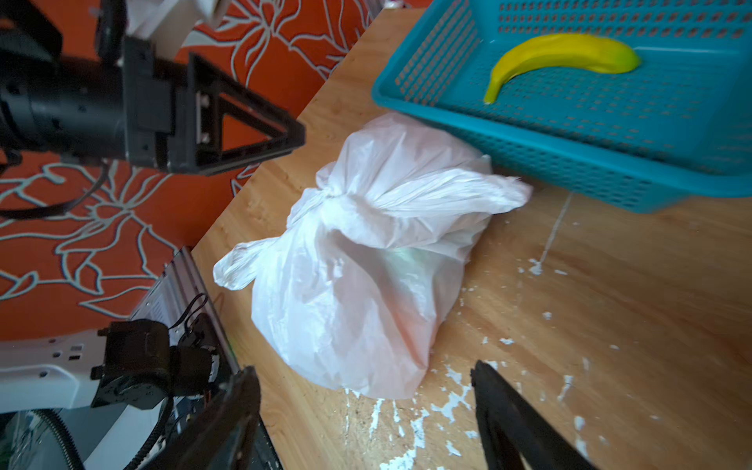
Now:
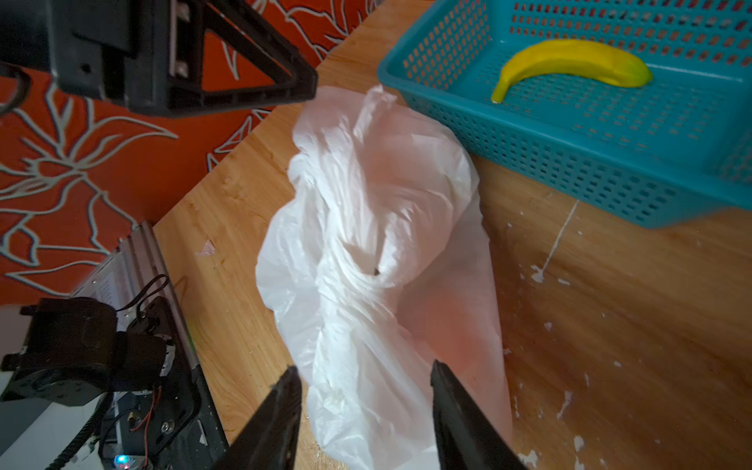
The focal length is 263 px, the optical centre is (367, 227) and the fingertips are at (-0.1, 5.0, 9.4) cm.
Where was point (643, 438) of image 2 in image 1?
[640, 415]
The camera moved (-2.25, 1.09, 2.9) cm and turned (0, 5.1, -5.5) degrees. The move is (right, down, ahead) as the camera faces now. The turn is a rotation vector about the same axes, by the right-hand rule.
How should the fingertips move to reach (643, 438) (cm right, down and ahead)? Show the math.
Match in image 1: (640, 415)
Lens distortion: small
Corrected for the turn = (640, 415) rotated by (0, -5.1, 5.5) degrees = (578, 423)
Disparity in x = 578 - 643 = -65 px
Pixels from centre = 578 - 367 = 211 px
Depth = (focal length * move right - pixels from centre * move ahead) / disparity = (263 * (-2.25) - 211 * 2.9) / (-65) = (-591.75 - 611.9) / (-65) = -1203.65 / (-65) = 18.5 cm
Right of the camera: about 19.4 cm
Down from the camera: about 13.9 cm
From the fingertips = (right, down, depth) - fingertips = (19.4, 13.9, 18.5) - (-0.1, 5.0, 9.4) = (19.5, 8.9, 9.1) cm
Between the fingers? no
